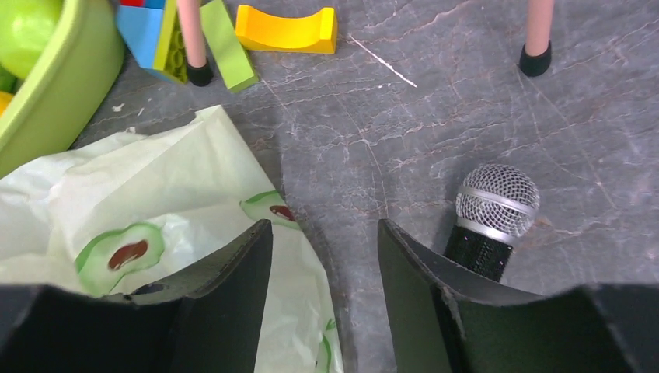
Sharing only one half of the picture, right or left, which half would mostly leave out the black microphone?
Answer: Left
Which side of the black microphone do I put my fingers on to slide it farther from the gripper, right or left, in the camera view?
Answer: Left
